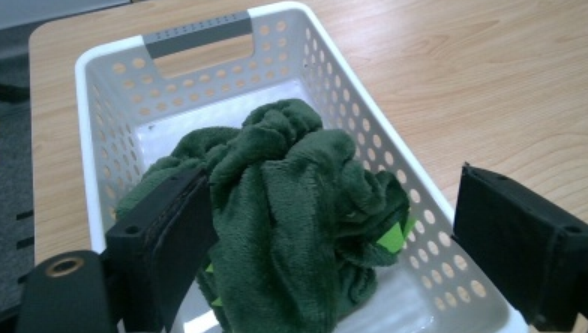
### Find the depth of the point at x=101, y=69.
Roughly 0.229 meters.

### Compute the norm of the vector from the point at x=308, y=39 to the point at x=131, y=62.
Roughly 0.134 meters.

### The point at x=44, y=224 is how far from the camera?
Roughly 0.241 meters.

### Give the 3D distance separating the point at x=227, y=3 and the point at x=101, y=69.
Roughly 0.199 meters.

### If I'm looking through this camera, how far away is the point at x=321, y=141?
Roughly 0.157 meters.

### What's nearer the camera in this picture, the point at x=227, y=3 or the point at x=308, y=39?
The point at x=308, y=39.

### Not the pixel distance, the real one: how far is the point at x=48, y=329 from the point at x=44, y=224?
Roughly 0.244 meters.

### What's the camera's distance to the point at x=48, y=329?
Roughly 0.048 meters.

